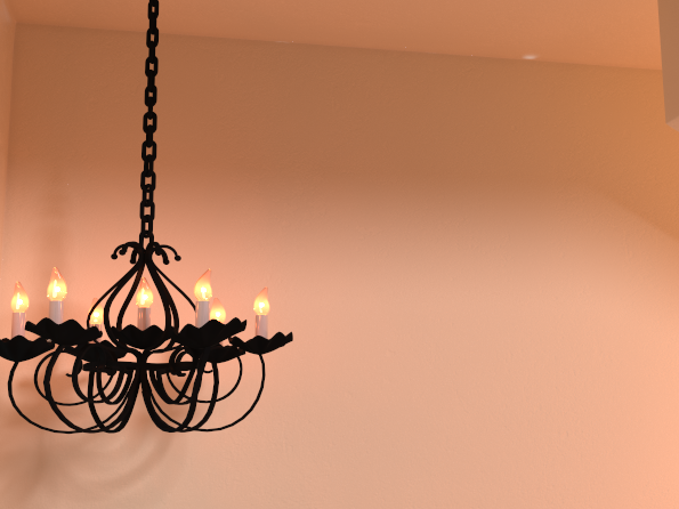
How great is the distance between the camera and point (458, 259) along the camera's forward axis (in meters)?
2.72

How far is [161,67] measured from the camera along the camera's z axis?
2714mm

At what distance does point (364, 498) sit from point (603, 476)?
657mm

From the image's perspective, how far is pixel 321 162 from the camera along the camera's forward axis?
8.93ft

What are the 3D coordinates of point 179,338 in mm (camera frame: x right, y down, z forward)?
(-298, 158, 1913)

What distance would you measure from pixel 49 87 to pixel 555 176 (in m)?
1.37

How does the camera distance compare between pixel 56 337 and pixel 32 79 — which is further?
pixel 32 79

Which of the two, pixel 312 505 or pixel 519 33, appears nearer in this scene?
pixel 312 505

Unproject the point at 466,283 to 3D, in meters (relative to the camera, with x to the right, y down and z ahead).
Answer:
(0.34, 0.08, 2.71)

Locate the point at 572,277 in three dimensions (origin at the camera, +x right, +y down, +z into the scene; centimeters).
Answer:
(65, 6, 277)

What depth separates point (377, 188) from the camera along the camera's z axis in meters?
2.73

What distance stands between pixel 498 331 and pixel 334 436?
0.52 m

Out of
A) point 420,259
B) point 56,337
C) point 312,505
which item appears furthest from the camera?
point 420,259

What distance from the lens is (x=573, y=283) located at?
2.76 meters

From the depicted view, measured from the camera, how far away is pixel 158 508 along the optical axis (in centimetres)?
248

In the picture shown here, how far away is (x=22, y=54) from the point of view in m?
2.66

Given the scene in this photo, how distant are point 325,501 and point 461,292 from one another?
0.66 m

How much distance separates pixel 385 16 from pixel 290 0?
253 millimetres

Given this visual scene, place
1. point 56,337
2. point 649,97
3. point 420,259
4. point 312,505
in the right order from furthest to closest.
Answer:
point 649,97
point 420,259
point 312,505
point 56,337

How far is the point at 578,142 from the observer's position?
2.86 meters

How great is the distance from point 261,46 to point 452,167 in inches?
24.1

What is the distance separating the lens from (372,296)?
2.66 m

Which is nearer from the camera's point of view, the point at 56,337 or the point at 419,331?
the point at 56,337
